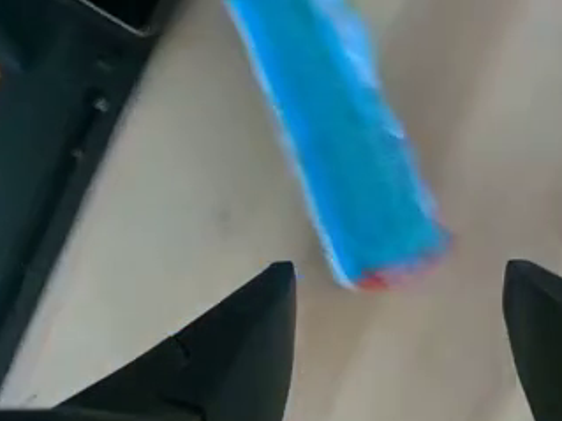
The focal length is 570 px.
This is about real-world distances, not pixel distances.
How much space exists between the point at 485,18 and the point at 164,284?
12.4 cm

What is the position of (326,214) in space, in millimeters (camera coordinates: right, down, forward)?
(12, 1, 148)

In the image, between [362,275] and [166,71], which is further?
[166,71]

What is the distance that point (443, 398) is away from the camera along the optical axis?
0.525 ft

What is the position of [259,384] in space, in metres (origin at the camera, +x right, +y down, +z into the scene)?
(-0.003, 0.024, 0.082)

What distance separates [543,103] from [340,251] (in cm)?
7.2

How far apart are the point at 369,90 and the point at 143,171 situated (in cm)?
7.8

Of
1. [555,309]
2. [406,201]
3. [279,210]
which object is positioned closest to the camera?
[555,309]

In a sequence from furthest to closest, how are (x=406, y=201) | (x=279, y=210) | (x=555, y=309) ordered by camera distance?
(x=279, y=210) → (x=406, y=201) → (x=555, y=309)

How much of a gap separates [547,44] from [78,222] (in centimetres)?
15.1

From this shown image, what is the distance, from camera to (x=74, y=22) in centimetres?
18.1

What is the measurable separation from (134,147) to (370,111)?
79 millimetres

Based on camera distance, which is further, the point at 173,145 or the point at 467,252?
the point at 173,145

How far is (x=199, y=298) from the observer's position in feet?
0.587

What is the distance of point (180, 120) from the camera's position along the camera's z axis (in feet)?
0.593

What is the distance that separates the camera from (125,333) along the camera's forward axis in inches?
7.27

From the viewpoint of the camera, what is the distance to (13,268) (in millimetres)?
193

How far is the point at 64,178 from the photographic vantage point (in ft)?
0.623

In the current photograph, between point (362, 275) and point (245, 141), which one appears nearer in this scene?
point (362, 275)

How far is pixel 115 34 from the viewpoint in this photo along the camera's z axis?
0.540ft

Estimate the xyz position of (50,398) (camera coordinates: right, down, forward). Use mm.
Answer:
(-71, 59, 191)

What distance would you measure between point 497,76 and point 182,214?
0.102 m

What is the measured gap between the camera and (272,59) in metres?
0.147
